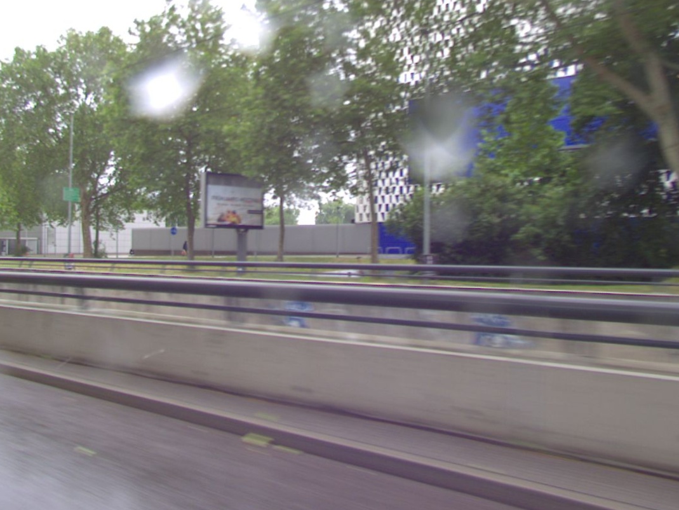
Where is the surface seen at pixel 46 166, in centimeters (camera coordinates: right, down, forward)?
(-2484, -727, 5147)

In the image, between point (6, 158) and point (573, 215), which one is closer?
point (573, 215)

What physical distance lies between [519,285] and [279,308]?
5783 mm

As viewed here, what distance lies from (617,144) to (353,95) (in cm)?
1236

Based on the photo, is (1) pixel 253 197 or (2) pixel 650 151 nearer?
(2) pixel 650 151

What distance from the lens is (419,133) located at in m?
30.5

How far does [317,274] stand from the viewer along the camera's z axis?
14.7 m

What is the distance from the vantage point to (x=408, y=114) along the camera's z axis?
31247mm

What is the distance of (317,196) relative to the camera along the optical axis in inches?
2047

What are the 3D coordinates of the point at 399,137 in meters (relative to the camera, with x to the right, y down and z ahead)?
(3.15, -6.09, 34.10)

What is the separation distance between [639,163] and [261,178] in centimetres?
1837

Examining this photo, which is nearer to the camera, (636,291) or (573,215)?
(636,291)

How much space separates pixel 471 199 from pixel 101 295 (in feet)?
76.0

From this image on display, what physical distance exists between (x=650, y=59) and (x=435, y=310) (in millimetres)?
15185

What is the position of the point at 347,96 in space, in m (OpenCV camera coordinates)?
(0.33, -6.57, 27.08)

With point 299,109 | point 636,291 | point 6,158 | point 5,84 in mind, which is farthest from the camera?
point 6,158

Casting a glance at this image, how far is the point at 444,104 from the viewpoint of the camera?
3037 cm

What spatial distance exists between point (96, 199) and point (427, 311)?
59765mm

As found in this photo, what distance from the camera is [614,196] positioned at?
3153 centimetres

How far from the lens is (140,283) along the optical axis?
18.2 metres

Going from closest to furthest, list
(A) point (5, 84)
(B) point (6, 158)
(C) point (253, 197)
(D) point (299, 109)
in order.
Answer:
1. (D) point (299, 109)
2. (C) point (253, 197)
3. (A) point (5, 84)
4. (B) point (6, 158)

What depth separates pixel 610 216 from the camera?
37.0m

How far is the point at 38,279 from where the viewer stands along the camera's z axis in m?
21.2
